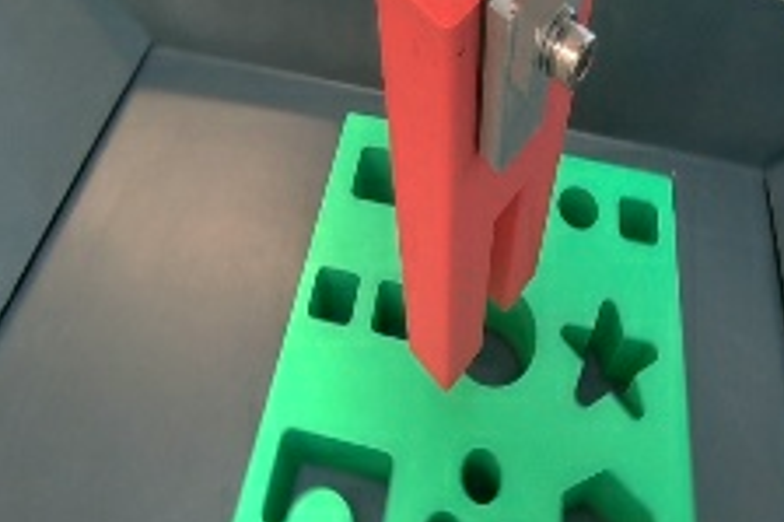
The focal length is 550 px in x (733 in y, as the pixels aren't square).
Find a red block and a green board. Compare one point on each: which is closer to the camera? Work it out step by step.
Red block: at (470, 232), depth ≈ 16.8 cm
Green board: at (537, 502), depth ≈ 27.6 cm
Compare the depths: 16.8 < 27.6
Closer: red block
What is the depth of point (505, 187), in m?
0.17
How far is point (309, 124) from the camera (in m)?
0.45
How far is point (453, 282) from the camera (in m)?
0.17
